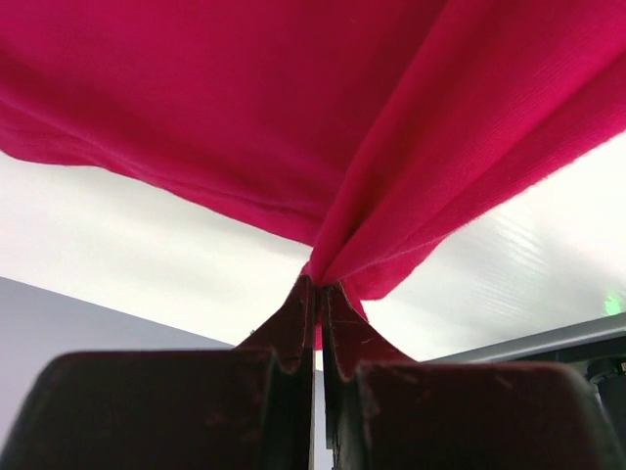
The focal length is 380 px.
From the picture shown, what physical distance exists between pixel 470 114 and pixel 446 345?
222 mm

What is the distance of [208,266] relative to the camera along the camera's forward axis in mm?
232

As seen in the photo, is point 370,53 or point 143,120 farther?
point 143,120

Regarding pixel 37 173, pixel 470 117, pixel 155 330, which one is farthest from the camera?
pixel 155 330

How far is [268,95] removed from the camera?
0.118m

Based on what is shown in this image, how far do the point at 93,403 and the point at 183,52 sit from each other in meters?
0.105

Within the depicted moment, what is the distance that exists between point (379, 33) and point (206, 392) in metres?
0.095

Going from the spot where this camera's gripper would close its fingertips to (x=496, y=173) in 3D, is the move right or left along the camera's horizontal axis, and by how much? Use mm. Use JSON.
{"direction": "right", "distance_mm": 53}

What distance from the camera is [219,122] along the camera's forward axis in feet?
0.423

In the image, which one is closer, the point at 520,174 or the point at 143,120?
the point at 520,174

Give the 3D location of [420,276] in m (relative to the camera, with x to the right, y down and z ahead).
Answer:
(0.054, 0.022, 0.201)

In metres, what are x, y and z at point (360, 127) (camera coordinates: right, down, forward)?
(0.014, -0.034, 0.122)

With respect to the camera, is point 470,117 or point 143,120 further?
point 143,120

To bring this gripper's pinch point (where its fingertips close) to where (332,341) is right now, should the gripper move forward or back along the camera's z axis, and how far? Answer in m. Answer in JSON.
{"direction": "back", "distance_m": 0.066}

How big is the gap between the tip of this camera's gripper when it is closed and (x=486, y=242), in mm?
76

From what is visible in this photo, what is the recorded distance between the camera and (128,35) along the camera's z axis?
0.107m

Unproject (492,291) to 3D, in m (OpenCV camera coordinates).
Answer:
(0.093, 0.030, 0.203)

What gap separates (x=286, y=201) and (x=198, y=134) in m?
0.042

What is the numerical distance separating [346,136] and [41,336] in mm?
371

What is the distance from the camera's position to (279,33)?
101mm

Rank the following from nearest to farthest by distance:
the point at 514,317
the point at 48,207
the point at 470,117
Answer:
the point at 470,117 < the point at 48,207 < the point at 514,317

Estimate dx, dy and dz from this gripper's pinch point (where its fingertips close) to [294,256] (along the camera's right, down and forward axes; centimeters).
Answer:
(-1.3, -0.8, 5.3)

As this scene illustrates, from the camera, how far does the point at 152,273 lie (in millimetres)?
255

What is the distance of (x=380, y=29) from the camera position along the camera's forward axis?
0.096 meters

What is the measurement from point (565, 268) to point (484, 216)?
0.057 m

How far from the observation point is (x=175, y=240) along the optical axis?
8.26 inches

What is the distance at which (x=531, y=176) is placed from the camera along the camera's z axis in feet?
0.362
